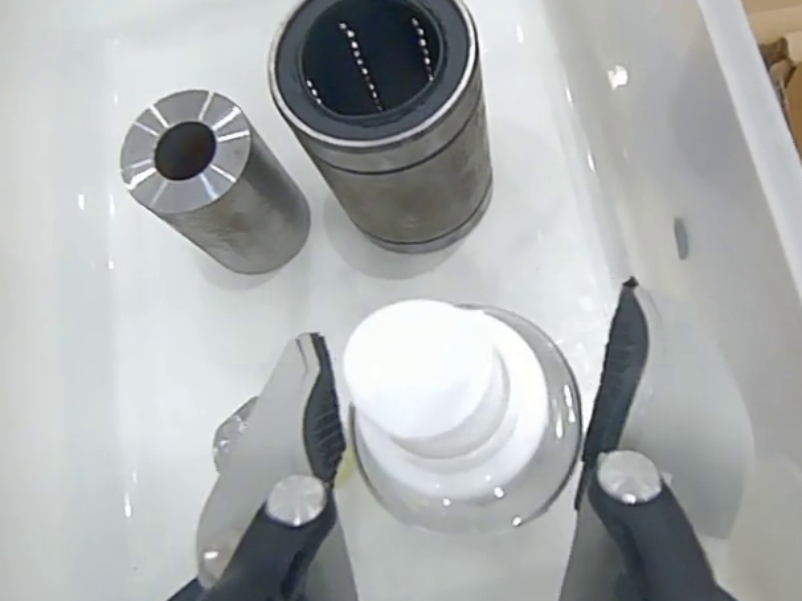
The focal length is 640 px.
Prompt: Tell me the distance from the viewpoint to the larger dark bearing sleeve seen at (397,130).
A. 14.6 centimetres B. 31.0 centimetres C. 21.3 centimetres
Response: A

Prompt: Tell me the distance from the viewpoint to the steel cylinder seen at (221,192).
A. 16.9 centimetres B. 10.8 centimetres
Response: A

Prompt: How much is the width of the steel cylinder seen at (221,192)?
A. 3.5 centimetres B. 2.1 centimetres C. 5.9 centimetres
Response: A

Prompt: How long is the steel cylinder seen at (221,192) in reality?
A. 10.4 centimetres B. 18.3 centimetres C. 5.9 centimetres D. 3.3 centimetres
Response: C

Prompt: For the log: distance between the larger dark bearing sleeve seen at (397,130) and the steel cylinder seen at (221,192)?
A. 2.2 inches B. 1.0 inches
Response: A

